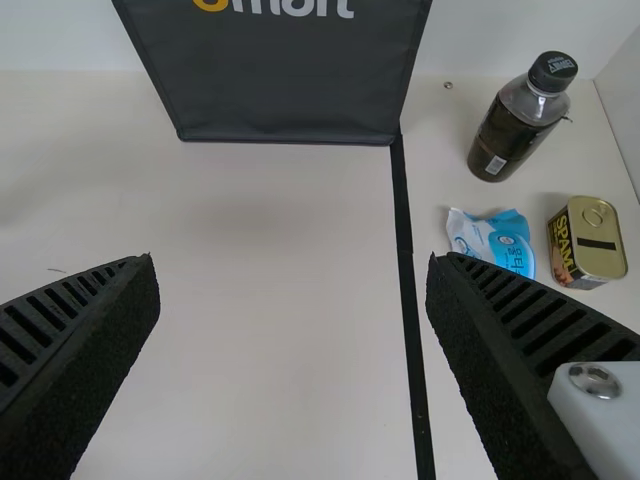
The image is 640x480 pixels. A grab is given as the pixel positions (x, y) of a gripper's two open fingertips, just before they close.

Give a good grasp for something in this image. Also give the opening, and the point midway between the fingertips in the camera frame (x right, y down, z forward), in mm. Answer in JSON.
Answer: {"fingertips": [[498, 70], [577, 114]], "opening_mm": 90, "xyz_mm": [220, -151, 397]}

